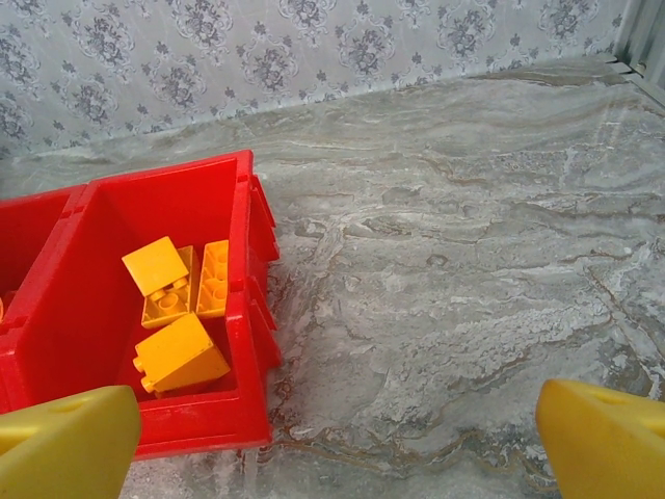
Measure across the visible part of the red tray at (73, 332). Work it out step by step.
Real size ≈ 13.4 cm
Opposite edges: (9, 308), (265, 303)
Apparent size = sqrt((265 - 9)^2 + (308 - 303)^2) = 256 px
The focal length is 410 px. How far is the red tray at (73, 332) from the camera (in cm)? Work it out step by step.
Distance = focal length * real size / apparent size = 410 * 13.4 / 256 = 21.5 cm
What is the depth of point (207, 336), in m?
0.23
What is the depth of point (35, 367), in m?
0.20
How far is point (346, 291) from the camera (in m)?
0.28
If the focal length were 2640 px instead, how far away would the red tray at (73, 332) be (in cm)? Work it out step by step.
Distance = focal length * real size / apparent size = 2640 * 13.4 / 256 = 138.2 cm
